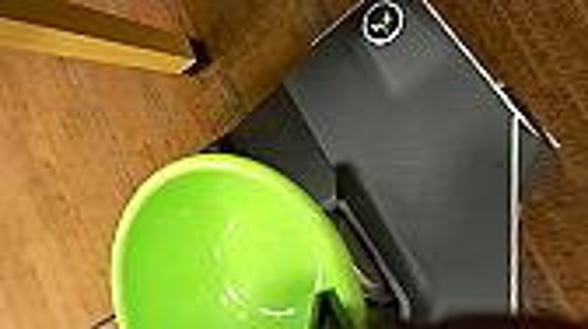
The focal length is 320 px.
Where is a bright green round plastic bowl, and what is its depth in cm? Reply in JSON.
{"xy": [229, 250], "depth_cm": 16.6}
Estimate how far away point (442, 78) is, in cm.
38.6
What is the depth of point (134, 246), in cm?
14.7
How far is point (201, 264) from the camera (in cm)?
16.4
